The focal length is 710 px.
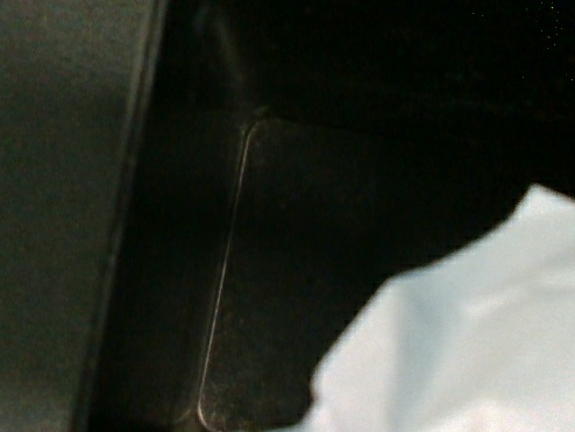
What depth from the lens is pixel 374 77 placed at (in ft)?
0.439

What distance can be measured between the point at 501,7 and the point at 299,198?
0.114 metres

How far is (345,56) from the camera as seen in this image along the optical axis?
4.85 inches

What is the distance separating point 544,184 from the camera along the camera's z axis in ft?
0.650

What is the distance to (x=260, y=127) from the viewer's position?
0.198 m

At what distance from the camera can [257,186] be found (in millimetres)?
198

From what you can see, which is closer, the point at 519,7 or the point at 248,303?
the point at 519,7

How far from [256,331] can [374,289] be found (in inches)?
1.38

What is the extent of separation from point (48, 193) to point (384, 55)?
0.120 metres

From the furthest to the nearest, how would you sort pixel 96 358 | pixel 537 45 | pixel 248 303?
pixel 248 303, pixel 537 45, pixel 96 358

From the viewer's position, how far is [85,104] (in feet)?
0.659

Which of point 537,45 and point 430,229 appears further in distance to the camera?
point 430,229

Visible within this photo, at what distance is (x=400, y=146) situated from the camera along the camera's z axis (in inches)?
7.82

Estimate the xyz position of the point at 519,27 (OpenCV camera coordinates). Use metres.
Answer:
(0.031, -0.025, 0.095)

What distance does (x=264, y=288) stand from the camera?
0.198 meters

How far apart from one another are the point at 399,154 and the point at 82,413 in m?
0.143

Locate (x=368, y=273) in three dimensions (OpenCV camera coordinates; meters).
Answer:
(0.023, 0.016, 0.198)

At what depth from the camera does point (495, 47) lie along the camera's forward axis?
0.105 meters

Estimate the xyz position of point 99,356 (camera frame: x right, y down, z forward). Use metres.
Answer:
(-0.019, 0.014, 0.071)

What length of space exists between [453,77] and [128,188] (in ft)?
0.247

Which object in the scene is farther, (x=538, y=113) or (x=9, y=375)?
(x=9, y=375)

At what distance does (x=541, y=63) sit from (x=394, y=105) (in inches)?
1.98

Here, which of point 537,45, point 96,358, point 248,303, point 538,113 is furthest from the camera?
point 248,303
